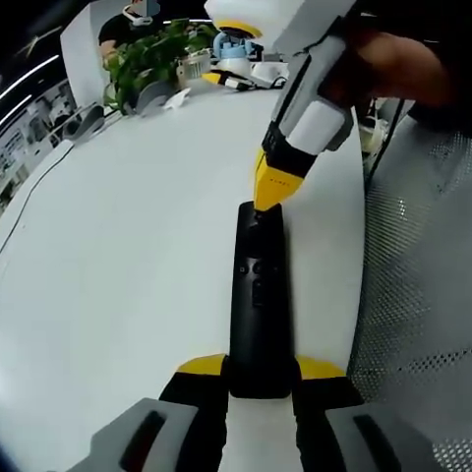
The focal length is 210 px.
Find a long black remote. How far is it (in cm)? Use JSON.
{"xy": [262, 359], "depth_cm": 10.2}
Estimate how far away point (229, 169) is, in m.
0.226
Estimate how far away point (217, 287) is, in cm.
15.1
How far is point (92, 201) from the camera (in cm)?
21.7
